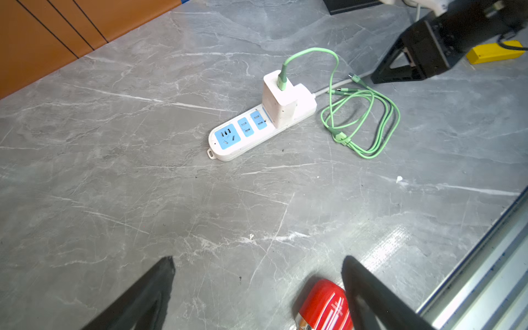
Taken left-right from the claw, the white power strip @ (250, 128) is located 1.3 centimetres left.
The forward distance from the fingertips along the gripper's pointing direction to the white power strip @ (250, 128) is 22.7 centimetres.
